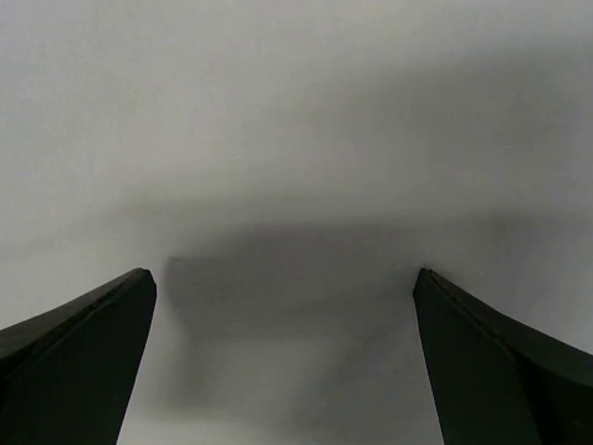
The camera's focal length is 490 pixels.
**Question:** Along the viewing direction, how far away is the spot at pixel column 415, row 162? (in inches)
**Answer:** 5.4 in.

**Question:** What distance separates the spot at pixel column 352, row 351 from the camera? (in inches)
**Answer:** 6.2 in.

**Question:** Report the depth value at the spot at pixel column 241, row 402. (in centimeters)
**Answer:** 16.9 cm.

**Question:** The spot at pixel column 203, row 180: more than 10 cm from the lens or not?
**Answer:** Yes.

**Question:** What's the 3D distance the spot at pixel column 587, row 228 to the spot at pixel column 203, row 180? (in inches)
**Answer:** 4.4 in.

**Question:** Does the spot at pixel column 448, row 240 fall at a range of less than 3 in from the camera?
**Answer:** No.

